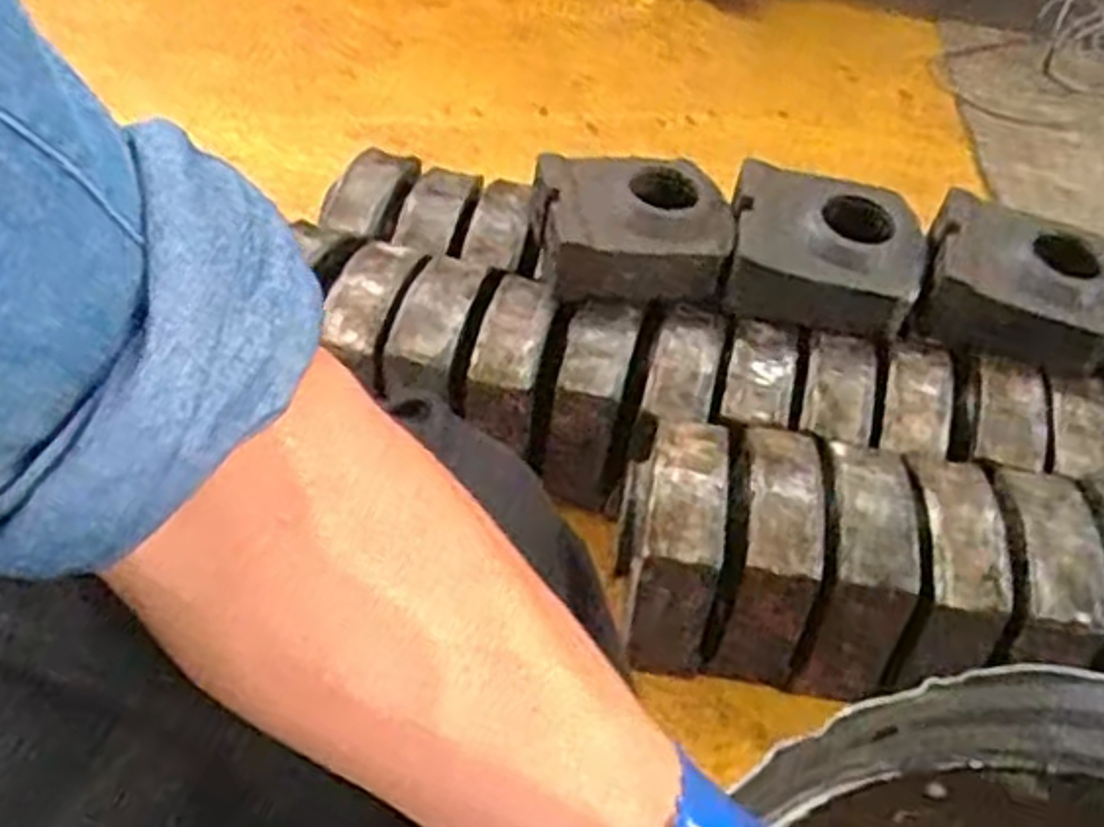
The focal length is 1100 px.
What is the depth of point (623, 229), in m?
1.06
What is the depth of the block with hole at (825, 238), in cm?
110.7
